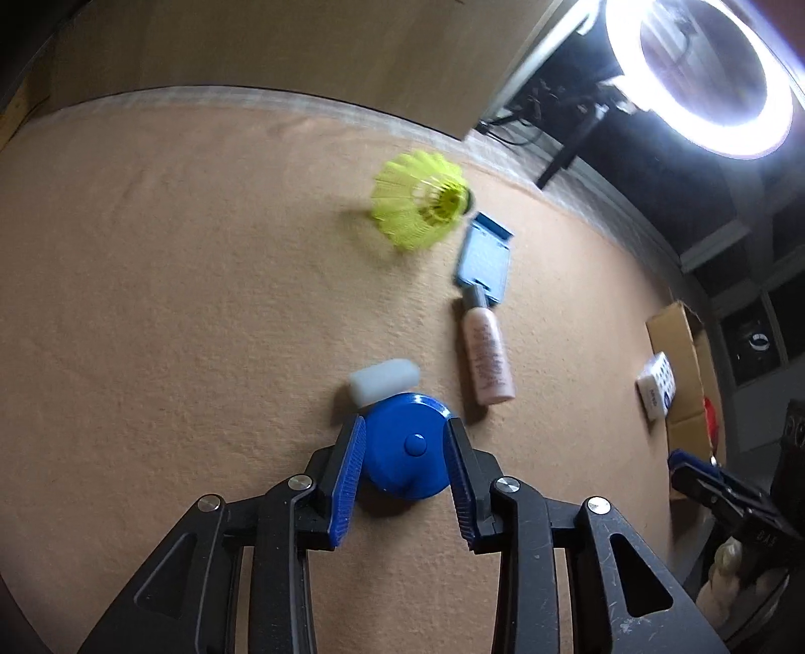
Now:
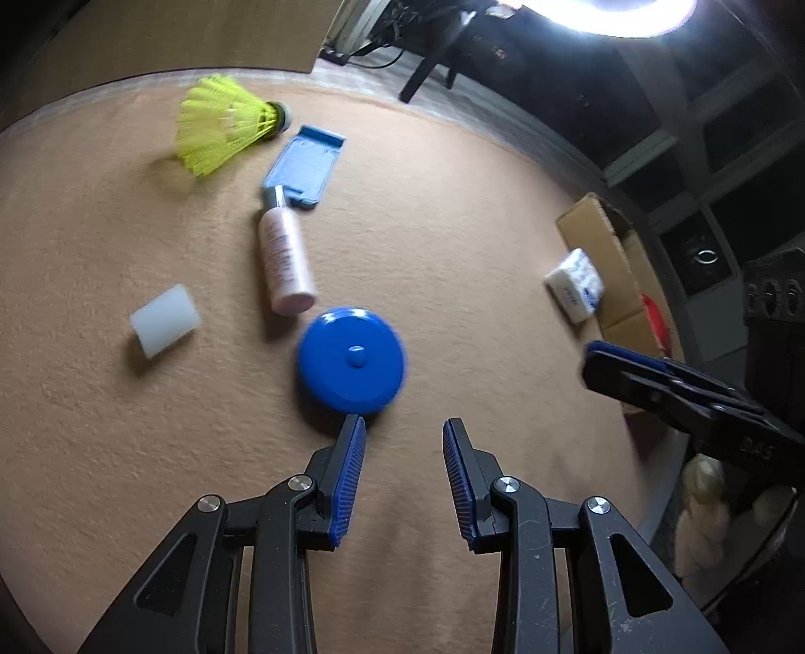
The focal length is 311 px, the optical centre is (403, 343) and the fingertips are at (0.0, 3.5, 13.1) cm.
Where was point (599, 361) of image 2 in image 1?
[684, 471]
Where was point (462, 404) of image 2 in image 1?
[575, 485]
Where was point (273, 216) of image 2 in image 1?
[481, 317]
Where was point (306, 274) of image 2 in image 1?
[510, 380]
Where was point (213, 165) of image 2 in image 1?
[414, 239]
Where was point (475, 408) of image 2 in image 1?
[582, 488]
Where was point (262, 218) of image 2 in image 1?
[468, 314]
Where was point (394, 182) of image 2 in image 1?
[543, 283]
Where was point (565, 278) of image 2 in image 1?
[652, 383]
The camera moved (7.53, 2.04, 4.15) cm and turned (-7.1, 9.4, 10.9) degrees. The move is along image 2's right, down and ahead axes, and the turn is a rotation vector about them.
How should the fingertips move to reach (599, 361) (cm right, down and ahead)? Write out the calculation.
In image 1: (684, 471)
Lens distortion: too large to triangulate
Estimated depth: about 12.3 cm
Right of the camera: about 9.1 cm
Down from the camera: about 0.8 cm
Offset = (right, down, depth) - fingertips = (9.1, 0.8, 12.3) - (0.0, 3.5, 13.1) = (9.1, -2.7, -0.8) cm
Between the fingers? no
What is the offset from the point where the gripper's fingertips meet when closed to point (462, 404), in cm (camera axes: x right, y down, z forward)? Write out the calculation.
In image 1: (575, 485)
Lens distortion: too large to triangulate
Estimated depth: about 17.3 cm
Right of the camera: about 3.4 cm
Down from the camera: about 3.5 cm
Offset = (right, down, depth) - fingertips = (3.4, 3.5, 17.3) - (0.0, 3.5, 13.1) = (3.4, 0.0, 4.2) cm
Between the fingers? no
